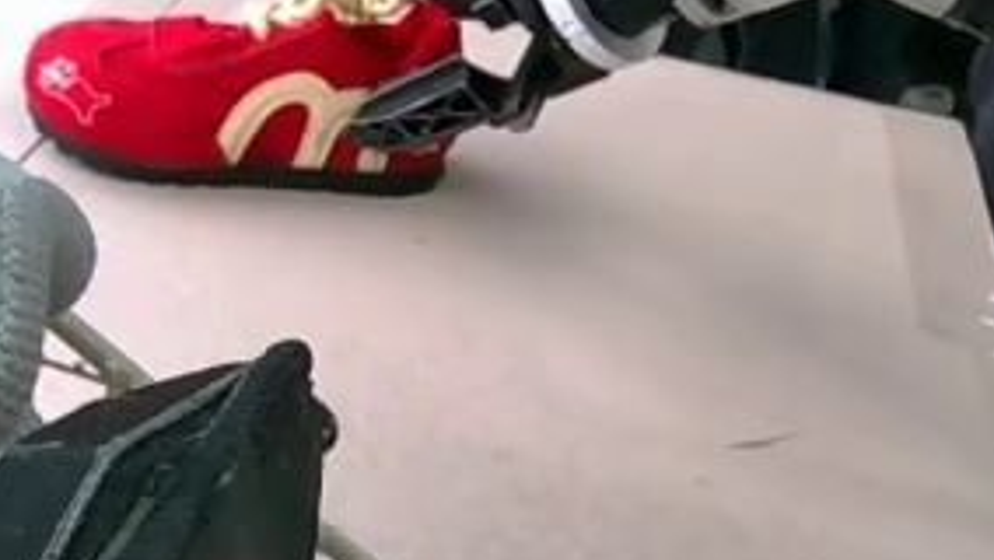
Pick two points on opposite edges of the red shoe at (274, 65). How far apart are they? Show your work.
Actual size ≈ 13.7 cm
Edges: (34, 51), (411, 73)
Size in the image = √((411 − 34)² + (73 − 51)²) = 378 px
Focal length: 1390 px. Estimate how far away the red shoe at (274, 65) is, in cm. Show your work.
Distance = focal length × actual size ÷ size in the image = 1390 × 13.7 ÷ 378 = 50.4 cm
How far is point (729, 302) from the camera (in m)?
0.520
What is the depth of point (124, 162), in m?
0.491
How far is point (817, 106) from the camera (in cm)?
69.3
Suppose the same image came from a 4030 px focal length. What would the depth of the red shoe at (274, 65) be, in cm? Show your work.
Distance = focal length × actual size ÷ size in the image = 4030 × 13.7 ÷ 378 = 146.1 cm
